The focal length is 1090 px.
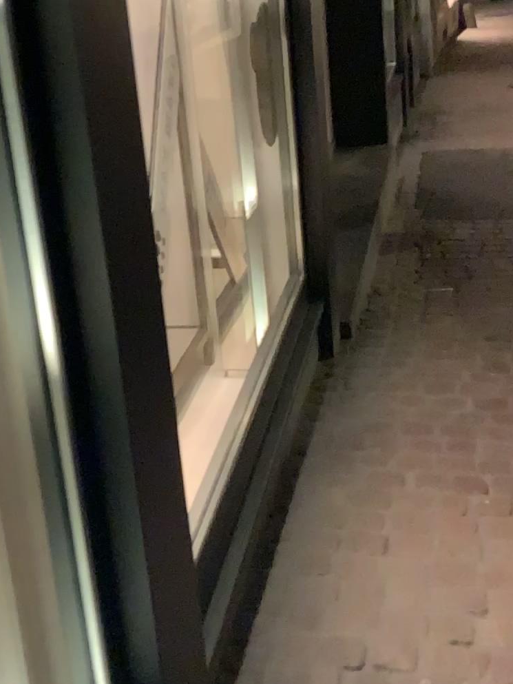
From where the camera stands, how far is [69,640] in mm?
1624

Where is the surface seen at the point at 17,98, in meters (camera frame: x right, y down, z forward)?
(-0.29, -0.30, 1.30)

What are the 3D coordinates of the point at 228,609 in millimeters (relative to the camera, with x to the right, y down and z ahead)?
(-60, 565, 2384)

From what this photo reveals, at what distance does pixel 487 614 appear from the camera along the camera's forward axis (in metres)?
2.34

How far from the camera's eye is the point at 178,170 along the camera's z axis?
357cm

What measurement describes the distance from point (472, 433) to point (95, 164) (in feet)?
6.58

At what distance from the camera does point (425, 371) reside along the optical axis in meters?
3.62

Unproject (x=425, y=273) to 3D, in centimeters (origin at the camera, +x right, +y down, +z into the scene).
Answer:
(70, -29, 463)

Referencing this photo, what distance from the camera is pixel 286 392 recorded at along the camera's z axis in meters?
3.06

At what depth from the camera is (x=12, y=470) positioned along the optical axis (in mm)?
1544

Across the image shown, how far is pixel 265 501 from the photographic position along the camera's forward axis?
2733mm

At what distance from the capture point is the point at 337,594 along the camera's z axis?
2.43 meters

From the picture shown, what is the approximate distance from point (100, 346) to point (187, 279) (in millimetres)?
2171

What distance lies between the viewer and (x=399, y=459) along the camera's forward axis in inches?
119
